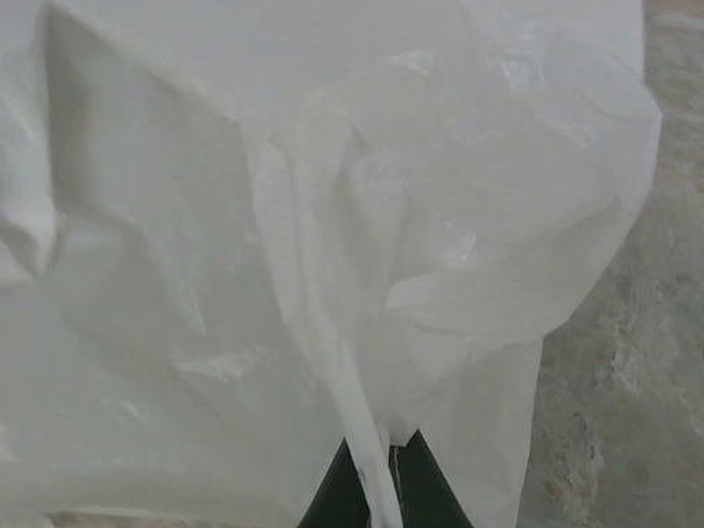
Q: Report the depth value at pixel (155, 190). In cm, please. Use a full sentence.
A: From the look of it, pixel (155, 190) is 18.8 cm from the camera.
Q: Report the depth value at pixel (504, 58). In cm, please. Use a full sentence.
A: From the look of it, pixel (504, 58) is 23.0 cm from the camera.
Q: Report the depth value at pixel (354, 250). In cm, please. Use a full sentence.
A: From the look of it, pixel (354, 250) is 18.3 cm from the camera.
Q: Report the depth value at pixel (566, 422). In cm, please. Use a full sentence.
A: From the look of it, pixel (566, 422) is 19.0 cm from the camera.
